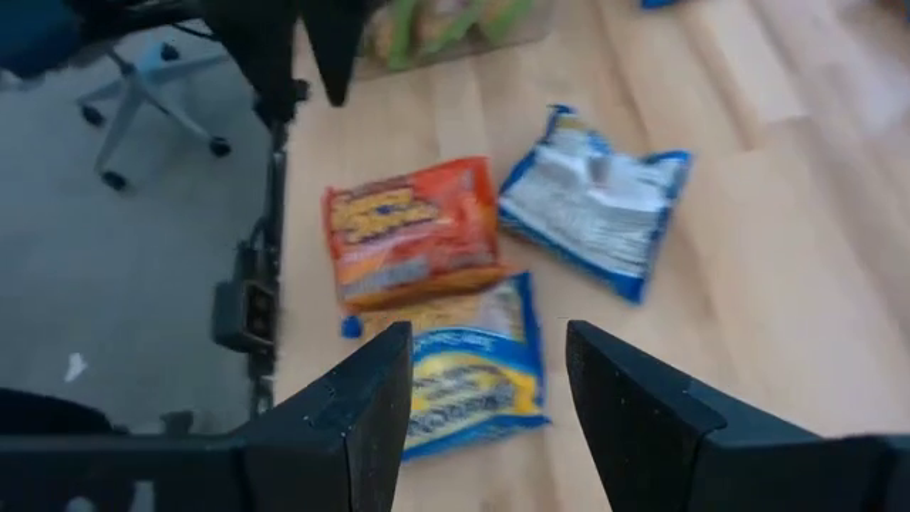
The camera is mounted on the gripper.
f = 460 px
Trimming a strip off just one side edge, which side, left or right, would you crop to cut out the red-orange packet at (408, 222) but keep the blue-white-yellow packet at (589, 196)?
left
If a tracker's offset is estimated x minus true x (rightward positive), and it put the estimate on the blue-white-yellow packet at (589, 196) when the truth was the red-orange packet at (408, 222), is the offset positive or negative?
positive
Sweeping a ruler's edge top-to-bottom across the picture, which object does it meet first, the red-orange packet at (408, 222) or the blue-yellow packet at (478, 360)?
the red-orange packet
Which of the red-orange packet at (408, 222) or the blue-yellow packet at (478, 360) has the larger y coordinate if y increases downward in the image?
the blue-yellow packet
